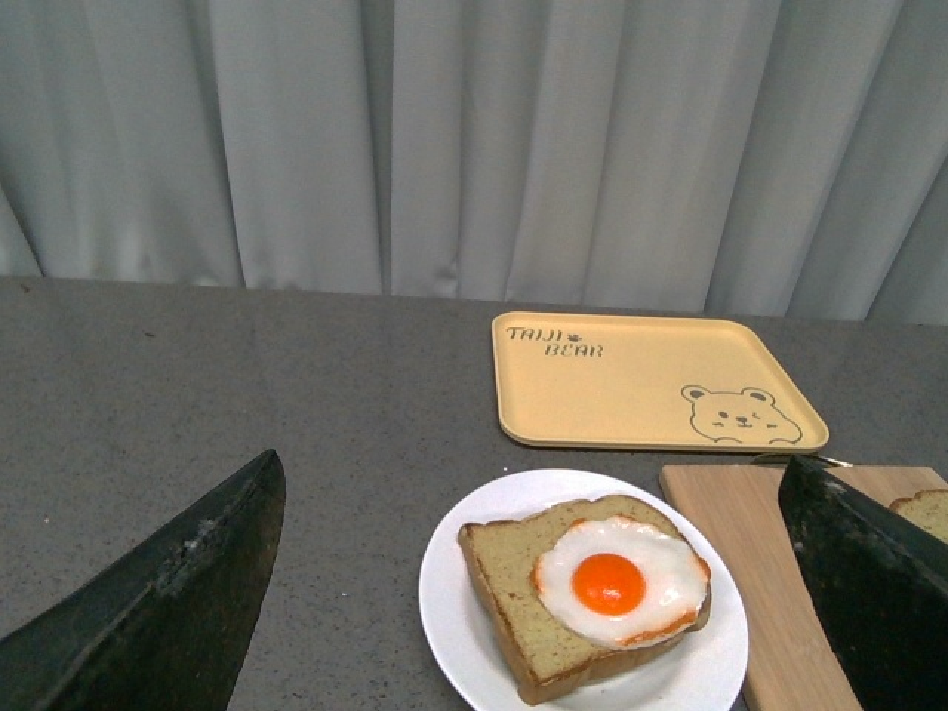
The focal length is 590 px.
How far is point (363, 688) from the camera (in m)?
0.334
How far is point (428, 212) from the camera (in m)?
0.685
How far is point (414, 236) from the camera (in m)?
0.701
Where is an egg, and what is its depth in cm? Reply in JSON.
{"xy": [624, 584], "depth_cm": 32.8}
